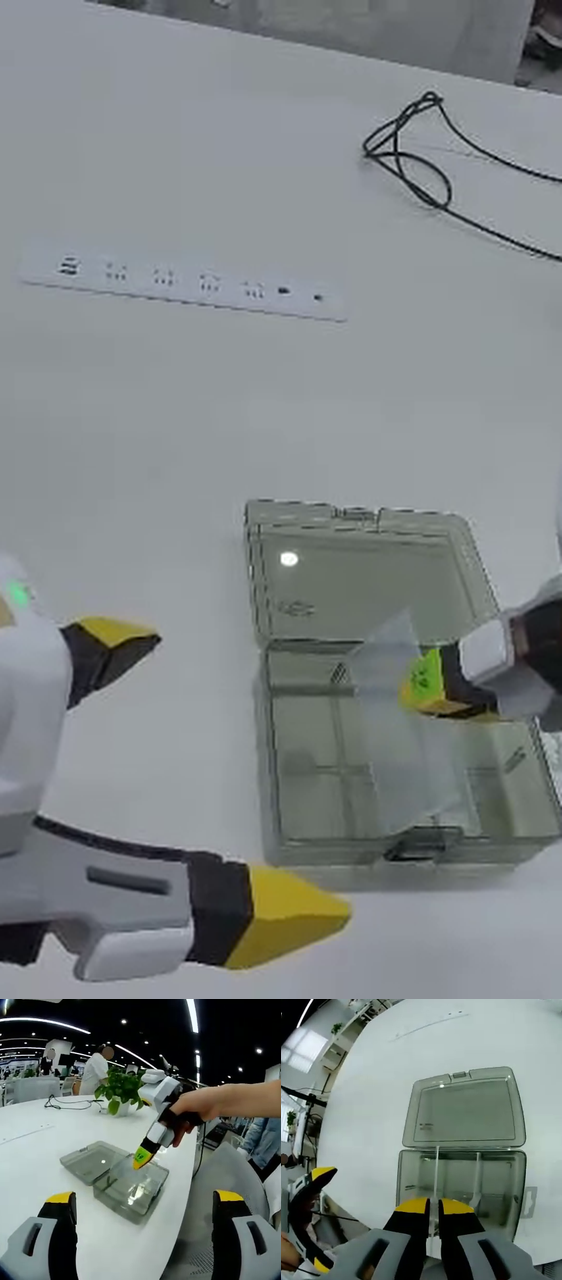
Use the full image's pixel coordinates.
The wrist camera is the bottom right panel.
whats closer to the camera the tray at x=490, y=1174 or the surface at x=444, y=1181
the tray at x=490, y=1174
From this vantage point, how far off is the surface at x=443, y=1055? Don't use digits.
twenty-four centimetres
what depth is the surface at x=350, y=1133 at
Don't use digits.
thirty-six centimetres
I'd like the distance from the camera to the surface at x=330, y=1080. Don't use digits.
three hundred twenty-four centimetres
Find the depth of the surface at x=505, y=1160. Don't use digits.
fifteen centimetres
Tell me the distance from the viewpoint to the surface at x=488, y=1196. Don't use digits.
fifteen centimetres
Could you check if the surface at x=523, y=1074 is closer to the camera than 8 centimetres? Answer yes or no.
no
